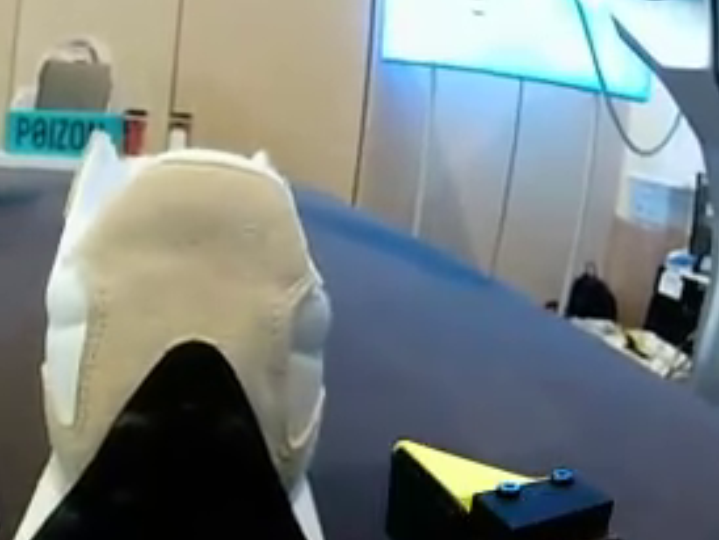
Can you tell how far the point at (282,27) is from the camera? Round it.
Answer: Approximately 2.1 m.
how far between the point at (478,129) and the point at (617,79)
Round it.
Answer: Around 0.8 m, point to point.
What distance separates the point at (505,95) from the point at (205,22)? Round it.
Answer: Somewhere around 1.4 m.
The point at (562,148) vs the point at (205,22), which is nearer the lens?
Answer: That's the point at (205,22).
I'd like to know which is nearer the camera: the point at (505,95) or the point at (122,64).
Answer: The point at (122,64), it seems.
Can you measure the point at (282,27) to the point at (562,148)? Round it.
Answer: Looks like 1.5 m.
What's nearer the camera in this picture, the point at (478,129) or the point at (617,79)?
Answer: The closer one is the point at (617,79).
